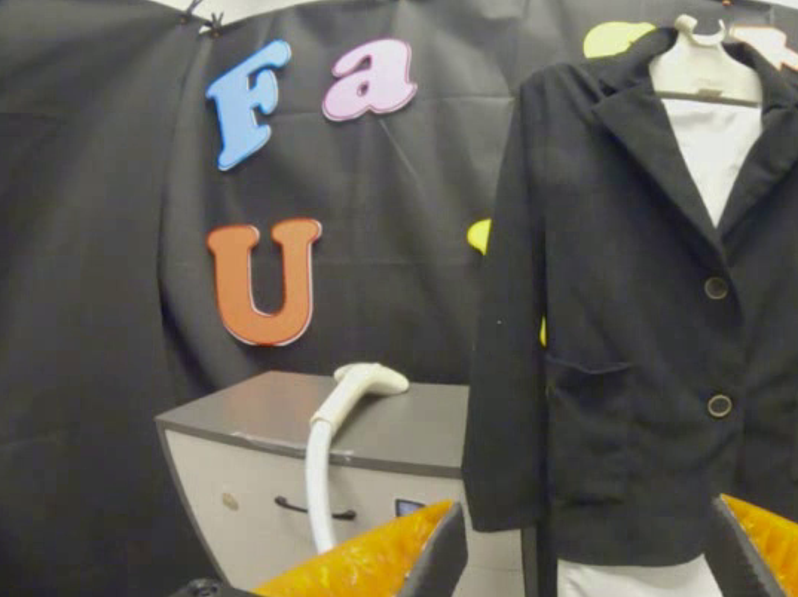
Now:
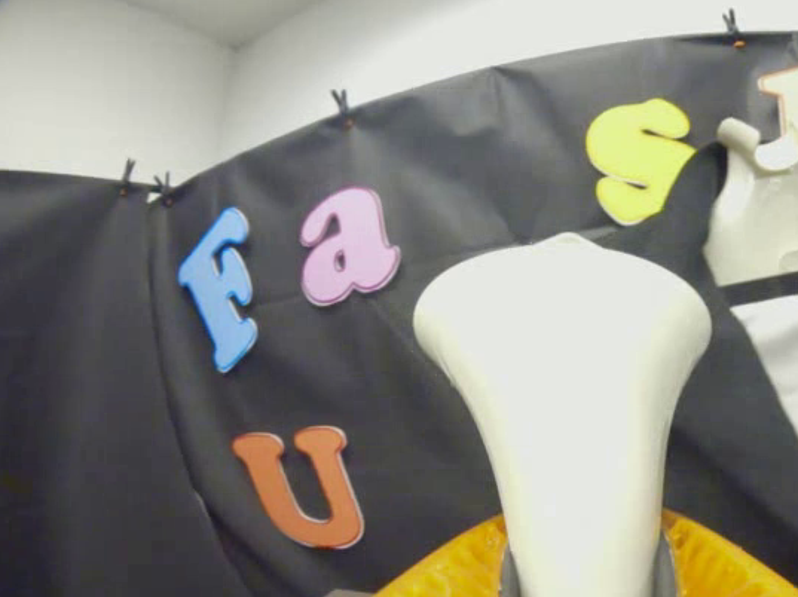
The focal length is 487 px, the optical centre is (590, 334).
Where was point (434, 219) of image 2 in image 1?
[451, 70]
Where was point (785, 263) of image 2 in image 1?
[697, 88]
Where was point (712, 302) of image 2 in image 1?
[647, 91]
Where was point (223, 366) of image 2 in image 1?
[226, 164]
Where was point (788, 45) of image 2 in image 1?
[765, 11]
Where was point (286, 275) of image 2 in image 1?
[310, 95]
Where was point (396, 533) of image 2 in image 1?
[337, 329]
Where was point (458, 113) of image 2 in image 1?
[491, 3]
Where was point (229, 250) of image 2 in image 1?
[266, 71]
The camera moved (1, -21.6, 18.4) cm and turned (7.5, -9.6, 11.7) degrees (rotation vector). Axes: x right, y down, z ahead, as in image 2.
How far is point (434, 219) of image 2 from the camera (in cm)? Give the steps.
Same point in image 1: (451, 70)
Lens distortion: too large to triangulate
Depth by eye ≈ 70.9 cm
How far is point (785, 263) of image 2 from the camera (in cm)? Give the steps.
Same point in image 1: (697, 88)
Lens distortion: too large to triangulate
Depth by eye ≈ 28.1 cm
